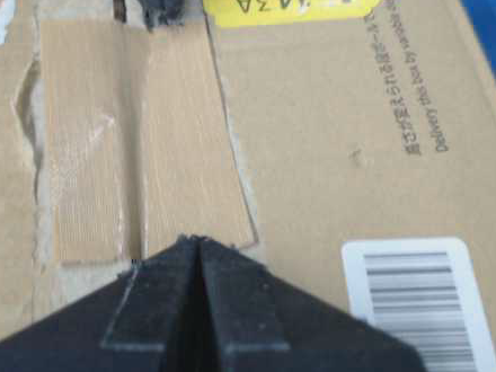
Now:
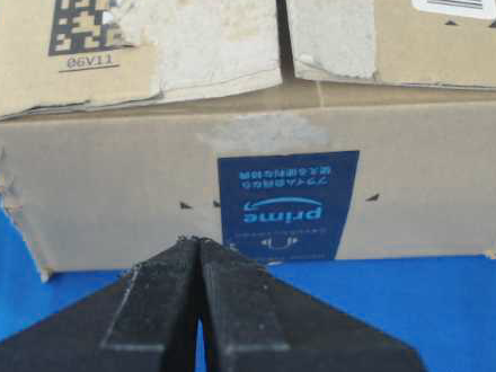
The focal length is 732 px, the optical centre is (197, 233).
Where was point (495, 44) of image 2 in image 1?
out of view
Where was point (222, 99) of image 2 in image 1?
out of view
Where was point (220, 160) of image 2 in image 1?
out of view
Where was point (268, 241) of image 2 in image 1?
out of view
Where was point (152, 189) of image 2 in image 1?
out of view
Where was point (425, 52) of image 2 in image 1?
out of view
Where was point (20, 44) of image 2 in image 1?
out of view
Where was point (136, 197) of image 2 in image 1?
out of view
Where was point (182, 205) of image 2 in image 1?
out of view
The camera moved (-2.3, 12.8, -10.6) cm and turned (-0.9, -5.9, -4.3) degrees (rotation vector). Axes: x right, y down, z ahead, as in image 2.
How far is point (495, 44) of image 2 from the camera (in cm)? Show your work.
Same point in image 1: out of view, so can't triangulate
Depth by eye ≈ 23.1 cm
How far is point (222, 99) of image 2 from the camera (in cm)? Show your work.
Same point in image 1: out of view, so can't triangulate
Depth by eye ≈ 22.8 cm
